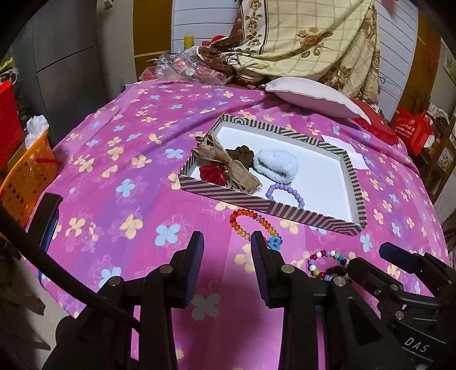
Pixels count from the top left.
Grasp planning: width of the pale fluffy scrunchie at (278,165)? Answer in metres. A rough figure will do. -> Roughly 0.08 metres.
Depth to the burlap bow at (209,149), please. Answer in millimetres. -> About 278 millimetres from the camera.
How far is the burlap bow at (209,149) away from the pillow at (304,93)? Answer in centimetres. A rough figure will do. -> approx 41 centimetres
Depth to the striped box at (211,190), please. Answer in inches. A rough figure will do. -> Its depth is about 11 inches.
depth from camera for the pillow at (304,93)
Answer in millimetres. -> It's 462 millimetres away.
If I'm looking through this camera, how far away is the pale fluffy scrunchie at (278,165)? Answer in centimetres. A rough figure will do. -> 30 centimetres from the camera.
